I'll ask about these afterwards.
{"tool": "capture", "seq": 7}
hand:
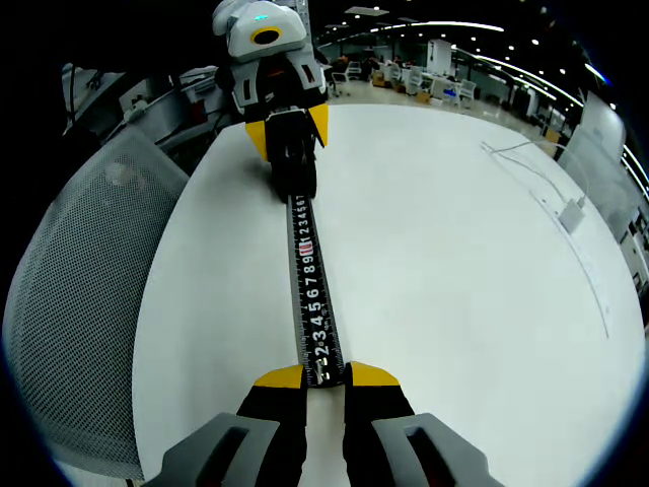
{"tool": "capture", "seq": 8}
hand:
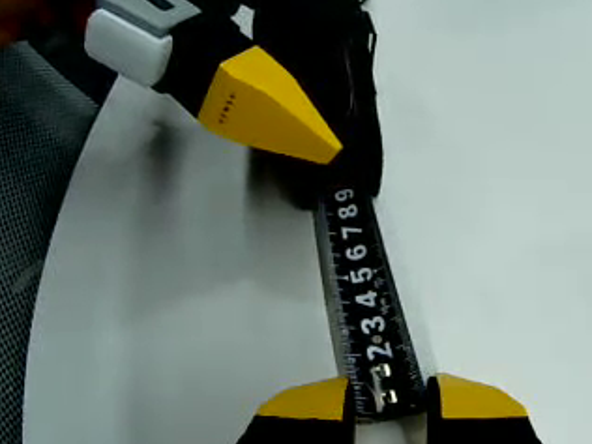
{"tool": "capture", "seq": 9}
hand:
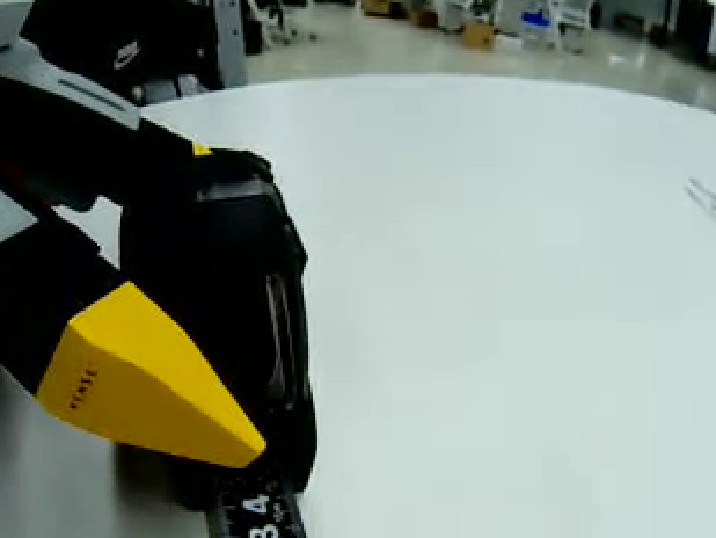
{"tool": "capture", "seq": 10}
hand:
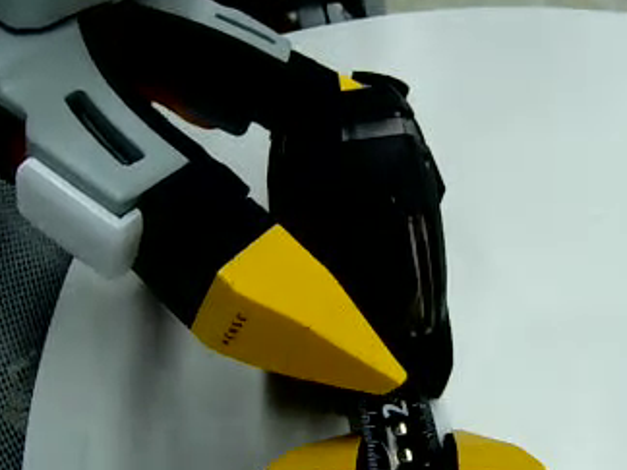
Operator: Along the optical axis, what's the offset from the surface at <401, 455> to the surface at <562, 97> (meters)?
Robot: around 0.135 metres
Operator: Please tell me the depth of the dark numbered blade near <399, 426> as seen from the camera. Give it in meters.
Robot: around 0.111 metres
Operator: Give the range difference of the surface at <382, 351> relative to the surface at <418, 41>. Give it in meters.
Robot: around -0.266 metres
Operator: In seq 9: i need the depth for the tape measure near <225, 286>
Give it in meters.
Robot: around 0.114 metres
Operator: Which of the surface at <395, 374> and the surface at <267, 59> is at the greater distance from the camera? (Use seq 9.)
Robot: the surface at <267, 59>
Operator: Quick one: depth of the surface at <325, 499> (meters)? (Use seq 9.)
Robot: around 0.138 metres
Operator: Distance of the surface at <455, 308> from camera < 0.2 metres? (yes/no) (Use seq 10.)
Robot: yes
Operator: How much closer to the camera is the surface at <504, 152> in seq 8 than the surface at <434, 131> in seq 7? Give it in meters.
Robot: 0.145 metres
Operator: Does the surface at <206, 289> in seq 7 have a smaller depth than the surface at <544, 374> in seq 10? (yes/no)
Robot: no
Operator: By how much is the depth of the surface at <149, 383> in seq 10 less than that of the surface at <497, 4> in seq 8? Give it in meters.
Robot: 0.082 metres
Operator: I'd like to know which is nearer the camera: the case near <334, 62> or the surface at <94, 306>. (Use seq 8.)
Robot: the case near <334, 62>
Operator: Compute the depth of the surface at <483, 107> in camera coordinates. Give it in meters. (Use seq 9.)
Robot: around 0.431 metres
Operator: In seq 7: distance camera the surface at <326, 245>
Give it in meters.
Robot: around 0.177 metres
